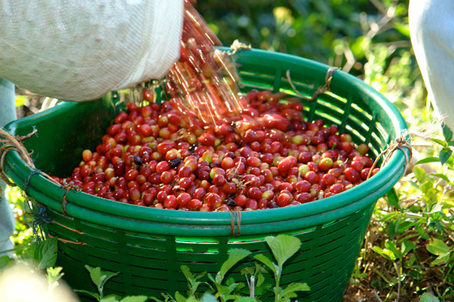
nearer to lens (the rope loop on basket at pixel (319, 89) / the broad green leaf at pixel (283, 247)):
broad green leaf
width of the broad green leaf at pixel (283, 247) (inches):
1.1
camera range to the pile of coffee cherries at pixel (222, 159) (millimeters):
874
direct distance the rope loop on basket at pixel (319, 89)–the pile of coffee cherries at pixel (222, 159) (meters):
0.184
